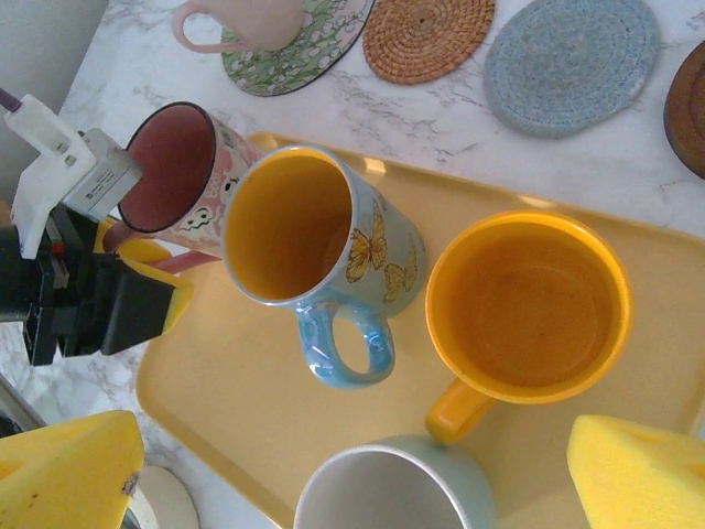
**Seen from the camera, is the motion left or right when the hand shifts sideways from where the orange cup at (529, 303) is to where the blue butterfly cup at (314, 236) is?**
left

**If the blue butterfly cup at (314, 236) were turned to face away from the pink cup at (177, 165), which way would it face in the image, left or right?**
right

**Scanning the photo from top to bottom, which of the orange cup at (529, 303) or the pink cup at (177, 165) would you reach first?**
the pink cup

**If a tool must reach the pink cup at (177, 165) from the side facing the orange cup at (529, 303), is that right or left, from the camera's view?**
right

